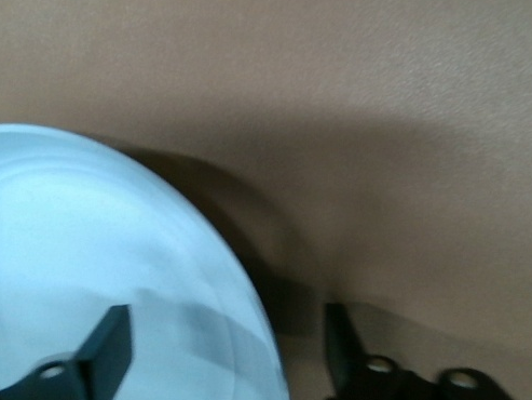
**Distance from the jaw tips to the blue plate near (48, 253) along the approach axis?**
2.4 cm

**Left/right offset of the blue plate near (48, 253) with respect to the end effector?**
Left by 8.1 cm

